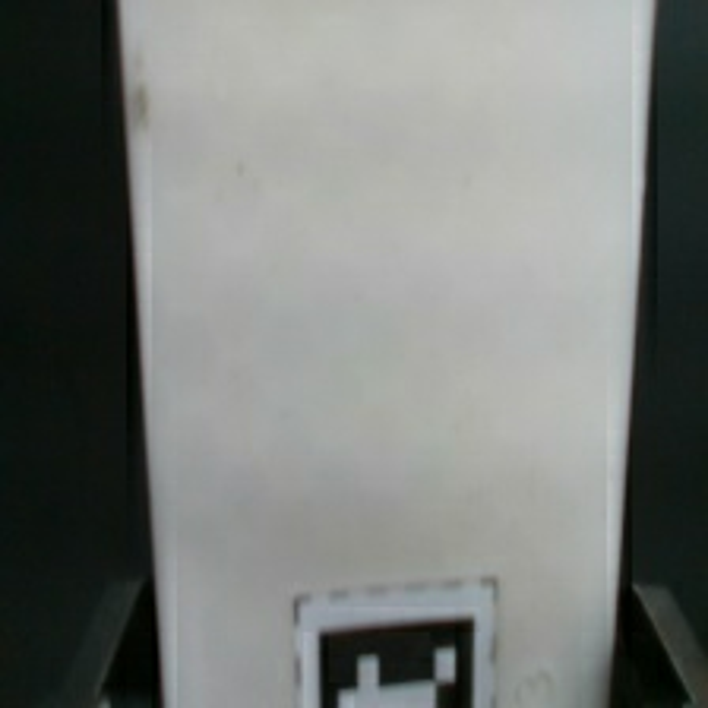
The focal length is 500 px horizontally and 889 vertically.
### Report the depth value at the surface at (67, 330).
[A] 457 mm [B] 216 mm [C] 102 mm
B

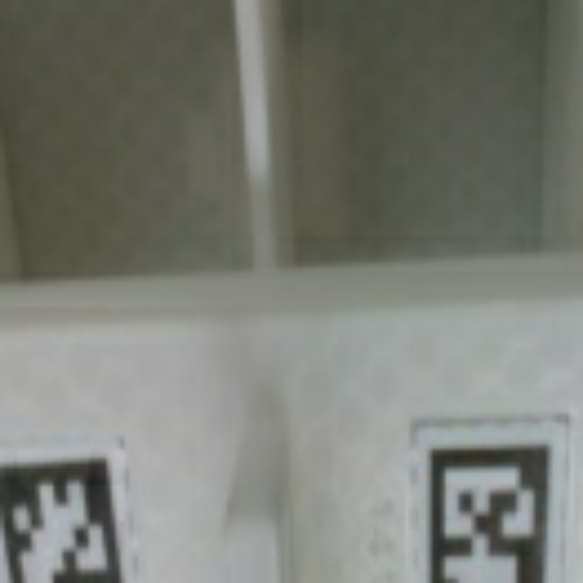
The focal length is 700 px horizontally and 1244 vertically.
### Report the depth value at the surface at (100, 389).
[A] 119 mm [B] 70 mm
A

